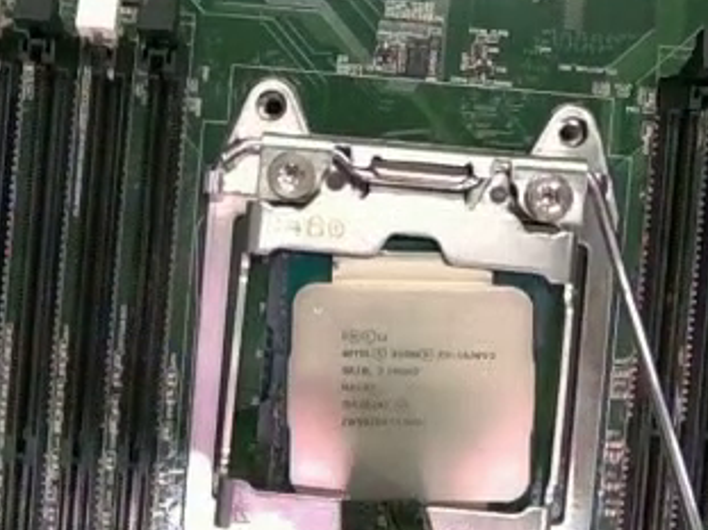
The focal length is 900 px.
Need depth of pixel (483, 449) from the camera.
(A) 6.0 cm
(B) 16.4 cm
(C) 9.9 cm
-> (B)
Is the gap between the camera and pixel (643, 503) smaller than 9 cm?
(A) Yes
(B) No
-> (B)
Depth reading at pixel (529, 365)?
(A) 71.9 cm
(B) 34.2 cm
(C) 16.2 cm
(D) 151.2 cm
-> (C)
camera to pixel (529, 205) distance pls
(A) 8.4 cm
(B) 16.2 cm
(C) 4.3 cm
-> (B)
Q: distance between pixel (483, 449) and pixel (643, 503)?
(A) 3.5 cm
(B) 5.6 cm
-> (A)
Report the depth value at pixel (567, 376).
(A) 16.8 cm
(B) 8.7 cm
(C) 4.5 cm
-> (A)
